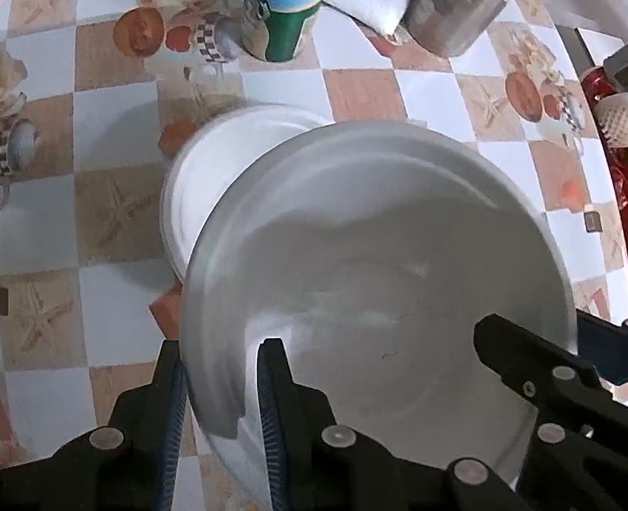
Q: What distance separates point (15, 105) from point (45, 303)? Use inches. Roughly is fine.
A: That's roughly 6 inches.
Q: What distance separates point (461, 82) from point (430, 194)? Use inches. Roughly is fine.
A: That's roughly 10 inches.
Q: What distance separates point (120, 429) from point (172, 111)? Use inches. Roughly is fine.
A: That's roughly 10 inches.
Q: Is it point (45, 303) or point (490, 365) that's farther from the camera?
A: Point (45, 303) is the farther one.
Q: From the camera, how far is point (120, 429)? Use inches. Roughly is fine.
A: Point (120, 429) sits about 3 inches away.
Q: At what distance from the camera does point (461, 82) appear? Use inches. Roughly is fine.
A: About 14 inches from the camera.
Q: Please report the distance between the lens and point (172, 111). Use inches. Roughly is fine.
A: Point (172, 111) sits about 11 inches away.
